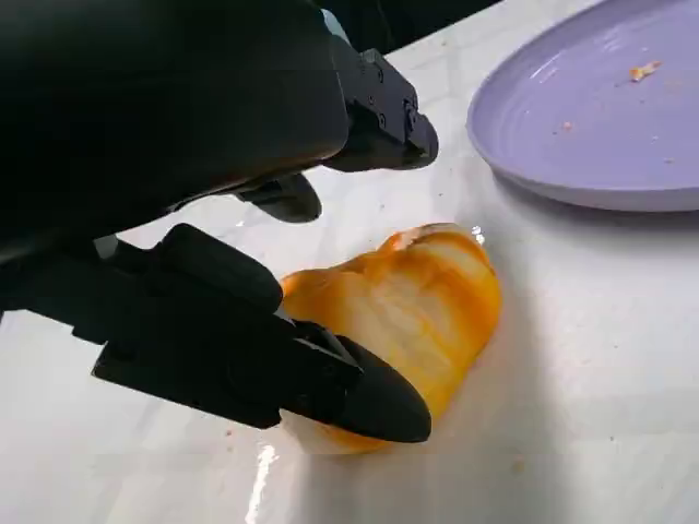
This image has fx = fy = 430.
Input: I need to know: is the spot at pixel (173, 325) nearer the camera than the spot at pixel (48, 429) is? Answer yes or no.
Output: Yes.
Input: What distance separates the spot at pixel (416, 240) from the spot at pixel (261, 359) in m? Just the number.
Output: 0.084
Input: what is distance of the spot at pixel (416, 240) to the camera
In m, please. Just the number.
Output: 0.159
Input: How far is the spot at pixel (121, 342) from me, looking through this camera in m? Just the number.
Output: 0.081
Input: How far is the spot at pixel (121, 342) away from the spot at pixel (173, 325) in m? Just the number.
Output: 0.010
